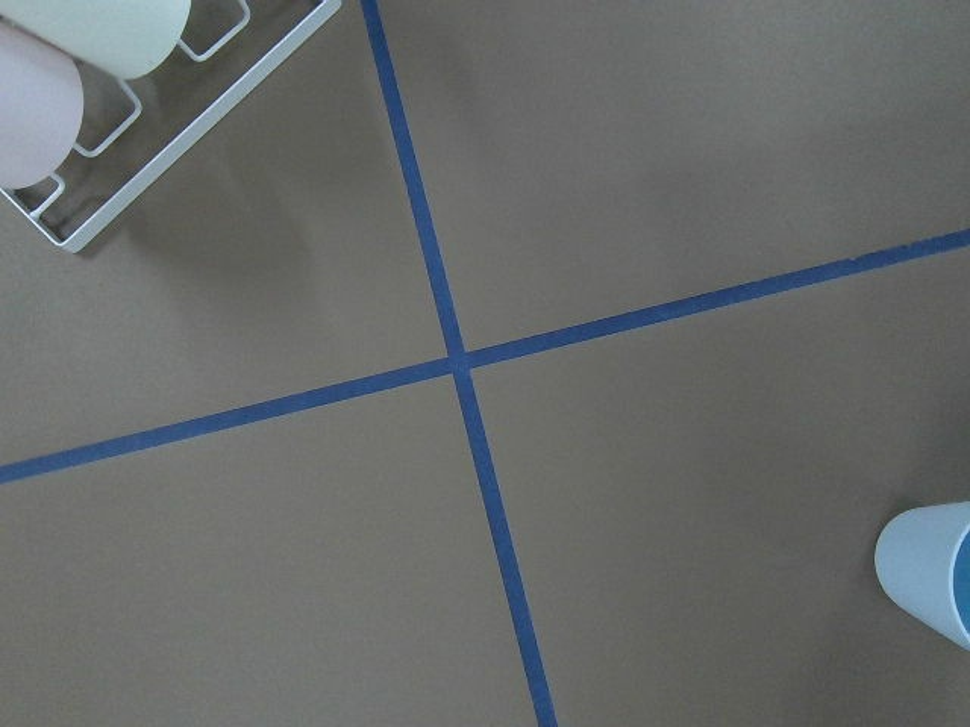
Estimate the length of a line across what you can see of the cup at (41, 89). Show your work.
Physical size ≈ 6.2 cm
Edge pixels: (41, 41), (41, 179)
Size in pixels = 179 - 41 = 138 px
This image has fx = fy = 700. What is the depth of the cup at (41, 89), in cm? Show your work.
Depth = focal length · physical size / size in pixels = 700 · 6.2 / 138 = 31.4 cm
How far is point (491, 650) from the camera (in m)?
0.38
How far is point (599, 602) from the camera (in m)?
0.38
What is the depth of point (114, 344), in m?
0.41
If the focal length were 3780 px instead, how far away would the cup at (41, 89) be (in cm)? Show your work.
Depth = focal length · physical size / size in pixels = 3780 · 6.2 / 138 = 169.8 cm
